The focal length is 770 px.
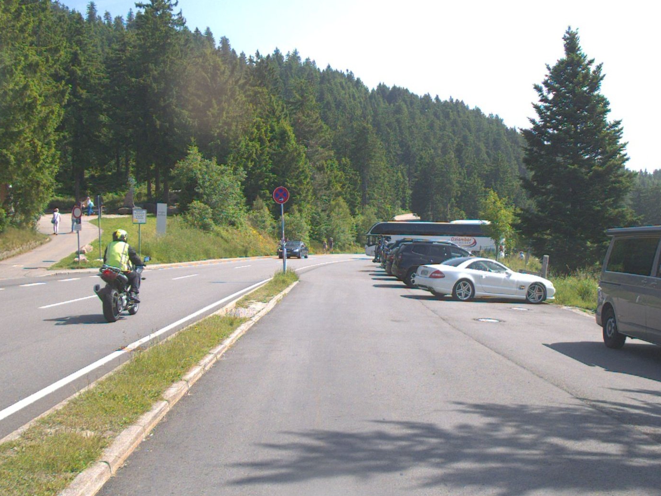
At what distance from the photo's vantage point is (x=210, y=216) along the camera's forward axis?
6512 cm

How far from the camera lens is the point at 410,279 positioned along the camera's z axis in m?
27.8

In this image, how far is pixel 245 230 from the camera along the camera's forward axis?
3077 inches

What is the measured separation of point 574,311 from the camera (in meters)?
21.4

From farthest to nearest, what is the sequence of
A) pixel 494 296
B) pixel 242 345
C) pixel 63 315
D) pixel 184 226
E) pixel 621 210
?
pixel 184 226 > pixel 621 210 > pixel 494 296 > pixel 63 315 > pixel 242 345

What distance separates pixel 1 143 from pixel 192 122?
35.0 metres

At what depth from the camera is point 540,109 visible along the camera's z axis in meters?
38.3

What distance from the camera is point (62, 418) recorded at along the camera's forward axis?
6230mm

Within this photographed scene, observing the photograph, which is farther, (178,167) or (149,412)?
(178,167)

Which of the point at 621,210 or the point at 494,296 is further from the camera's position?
the point at 621,210

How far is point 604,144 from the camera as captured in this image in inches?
1410

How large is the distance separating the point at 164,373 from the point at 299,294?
14.9 m

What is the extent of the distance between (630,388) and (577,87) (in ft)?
99.5

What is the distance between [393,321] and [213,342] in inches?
231

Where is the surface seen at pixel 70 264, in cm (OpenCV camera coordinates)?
(-1276, 79, 3810)

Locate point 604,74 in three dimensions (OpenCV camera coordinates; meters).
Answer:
(13.00, -7.82, 36.32)

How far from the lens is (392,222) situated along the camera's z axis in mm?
72421

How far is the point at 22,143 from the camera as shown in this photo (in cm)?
3675

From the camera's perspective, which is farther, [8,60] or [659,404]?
[8,60]

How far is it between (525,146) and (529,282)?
15897 mm

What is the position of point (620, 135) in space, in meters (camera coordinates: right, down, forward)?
(13.91, -5.12, 36.78)

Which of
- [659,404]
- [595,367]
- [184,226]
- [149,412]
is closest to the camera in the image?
[149,412]

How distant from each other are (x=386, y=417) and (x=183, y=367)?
255cm
